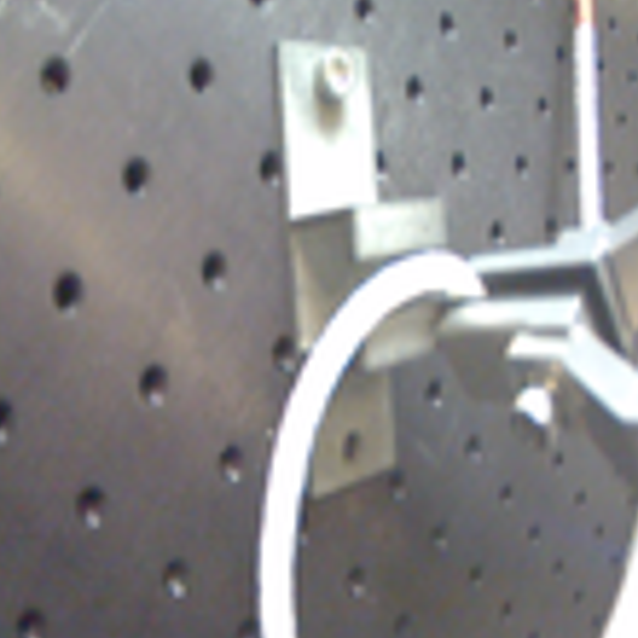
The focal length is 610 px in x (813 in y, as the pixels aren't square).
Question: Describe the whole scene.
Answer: A dark panel with rows of round holes fills the background, and a silvery metal bracket is fixed to it with a screw. A thick white tube or cable curves down in front of the bracket. On the right there are more angled metal parts and a thin, pale upright piece.

Question: the surface at (292, 588) further from lens than the surface at (26, 553)
Answer: yes

Question: I want to know how far the point at (345, 165) is from the camera. I need it in cm.
Answer: 15.2

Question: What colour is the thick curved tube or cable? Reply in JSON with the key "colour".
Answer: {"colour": "white"}

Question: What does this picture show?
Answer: It shows a slightly blurry close-up of metal parts and a curved white tube or cable in front of a dark panel full of holes.

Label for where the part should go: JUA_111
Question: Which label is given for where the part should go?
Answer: The part should go to JUA_111.

